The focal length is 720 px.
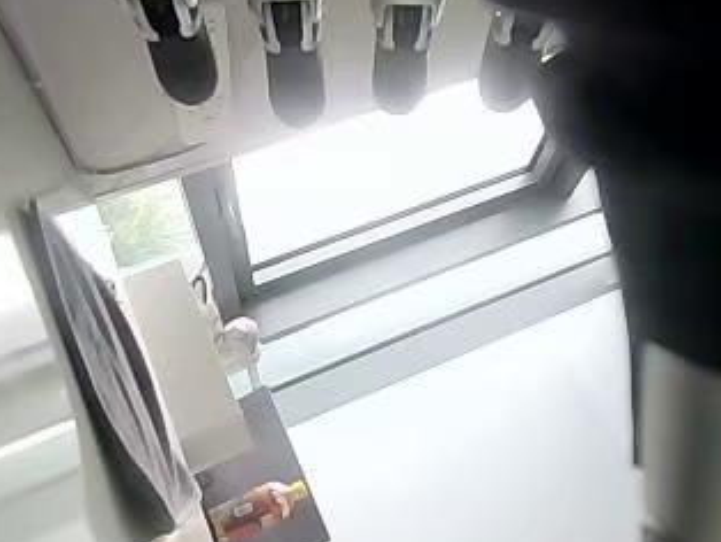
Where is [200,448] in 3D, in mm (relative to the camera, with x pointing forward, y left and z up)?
(940, 206, -231)

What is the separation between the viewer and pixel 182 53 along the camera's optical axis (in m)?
0.162

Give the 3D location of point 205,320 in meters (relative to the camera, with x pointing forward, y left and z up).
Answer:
(1.035, 0.220, -0.071)

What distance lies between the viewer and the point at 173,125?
0.871m

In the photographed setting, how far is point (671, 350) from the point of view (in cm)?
5.9

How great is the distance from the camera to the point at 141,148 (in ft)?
2.900

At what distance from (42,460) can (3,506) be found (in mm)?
61

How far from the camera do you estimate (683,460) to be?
0.209 feet

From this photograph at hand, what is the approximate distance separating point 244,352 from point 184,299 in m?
0.114

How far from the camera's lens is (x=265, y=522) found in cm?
124.3

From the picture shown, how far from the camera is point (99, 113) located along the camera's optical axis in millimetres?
816

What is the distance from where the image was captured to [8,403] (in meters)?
0.311

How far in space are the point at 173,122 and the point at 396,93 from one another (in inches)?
29.06

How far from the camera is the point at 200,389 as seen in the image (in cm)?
98.2

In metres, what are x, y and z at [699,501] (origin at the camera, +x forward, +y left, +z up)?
(0.065, -0.032, -0.022)
